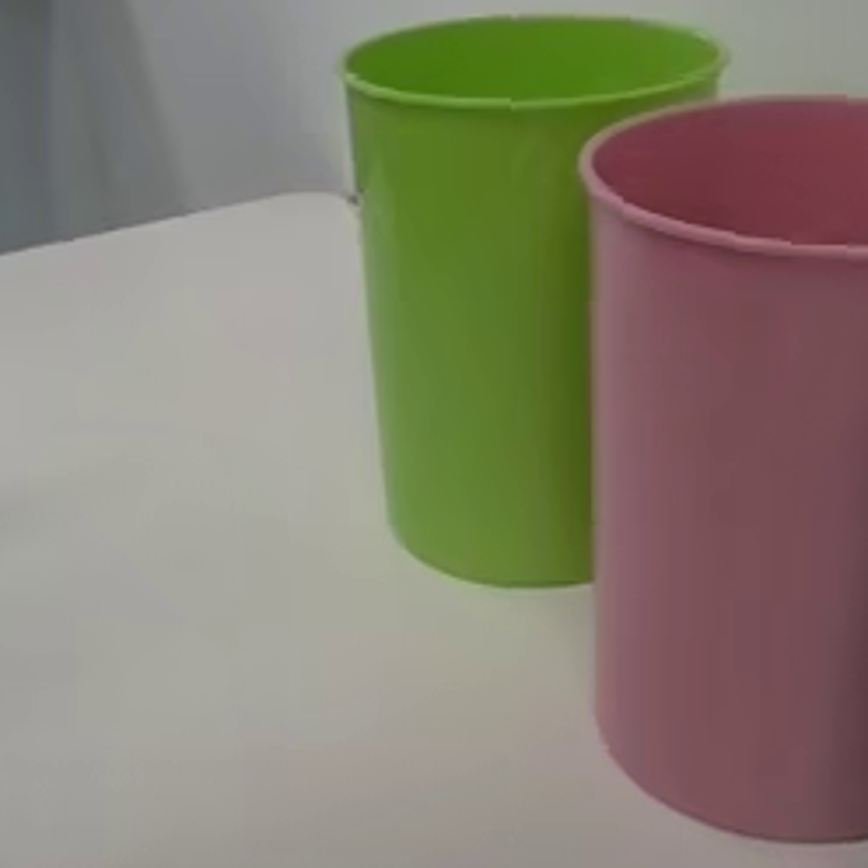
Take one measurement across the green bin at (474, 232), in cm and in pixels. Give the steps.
True size ≈ 26.5 cm
Edges: (533, 19), (533, 582)
Size in the image = 582 − 19 = 563 px
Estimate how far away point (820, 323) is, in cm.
38.0
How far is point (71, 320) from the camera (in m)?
0.926
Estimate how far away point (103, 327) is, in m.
0.911
